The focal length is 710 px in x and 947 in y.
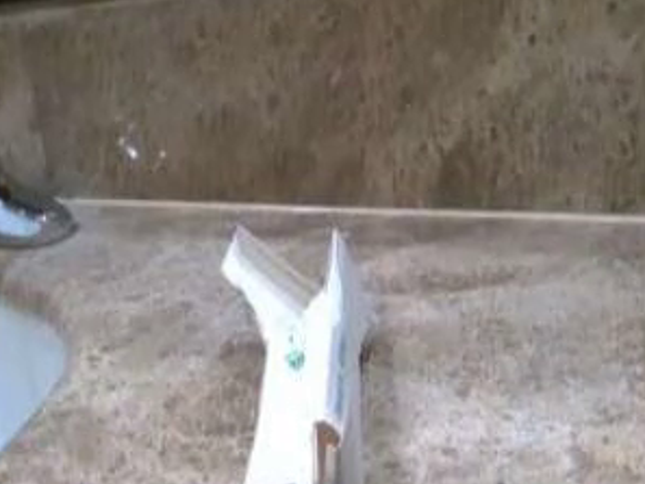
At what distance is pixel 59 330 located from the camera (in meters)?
0.433

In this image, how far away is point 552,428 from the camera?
269 millimetres

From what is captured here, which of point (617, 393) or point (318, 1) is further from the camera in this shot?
point (318, 1)

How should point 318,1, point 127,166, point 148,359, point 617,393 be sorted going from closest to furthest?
point 617,393, point 148,359, point 318,1, point 127,166

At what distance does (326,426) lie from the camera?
23.8 centimetres

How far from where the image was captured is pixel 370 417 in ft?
0.970

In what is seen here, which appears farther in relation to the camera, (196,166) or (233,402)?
(196,166)

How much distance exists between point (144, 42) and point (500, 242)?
302mm

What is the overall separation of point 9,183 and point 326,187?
0.847ft

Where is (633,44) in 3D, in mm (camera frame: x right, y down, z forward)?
(178, -84, 396)

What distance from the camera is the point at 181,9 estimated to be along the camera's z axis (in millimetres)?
534

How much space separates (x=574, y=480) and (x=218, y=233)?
12.66 inches

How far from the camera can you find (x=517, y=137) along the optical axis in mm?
439

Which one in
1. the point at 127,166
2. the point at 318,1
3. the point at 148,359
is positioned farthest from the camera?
the point at 127,166

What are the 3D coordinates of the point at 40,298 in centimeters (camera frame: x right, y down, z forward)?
(-18.6, 2.9, 47.7)

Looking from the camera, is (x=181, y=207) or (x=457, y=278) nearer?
(x=457, y=278)

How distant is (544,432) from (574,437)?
0.46 inches

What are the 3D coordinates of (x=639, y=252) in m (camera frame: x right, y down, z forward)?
(0.177, 0.005, 0.382)

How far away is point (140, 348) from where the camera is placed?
15.13 inches

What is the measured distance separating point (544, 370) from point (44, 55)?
0.476 meters

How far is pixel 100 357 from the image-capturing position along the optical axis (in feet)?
1.257

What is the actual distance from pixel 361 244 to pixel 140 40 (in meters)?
0.229

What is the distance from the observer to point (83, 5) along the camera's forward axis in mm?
578
